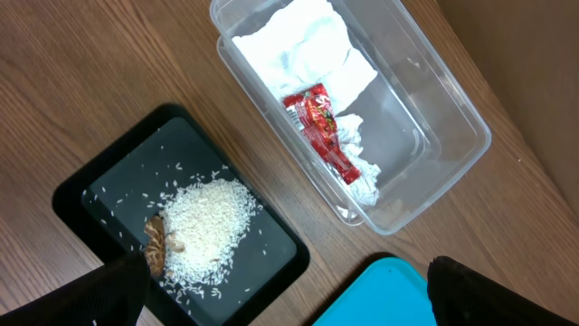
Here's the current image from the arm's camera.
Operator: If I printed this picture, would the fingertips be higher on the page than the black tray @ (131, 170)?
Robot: no
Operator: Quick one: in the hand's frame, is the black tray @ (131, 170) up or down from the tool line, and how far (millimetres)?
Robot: 100 down
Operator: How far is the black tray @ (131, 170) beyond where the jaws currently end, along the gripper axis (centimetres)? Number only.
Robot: 26.3
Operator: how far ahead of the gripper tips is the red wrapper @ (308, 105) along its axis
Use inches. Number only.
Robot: 11.9
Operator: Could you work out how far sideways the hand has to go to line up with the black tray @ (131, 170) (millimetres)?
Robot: 205 left
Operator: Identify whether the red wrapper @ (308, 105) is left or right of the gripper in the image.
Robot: right
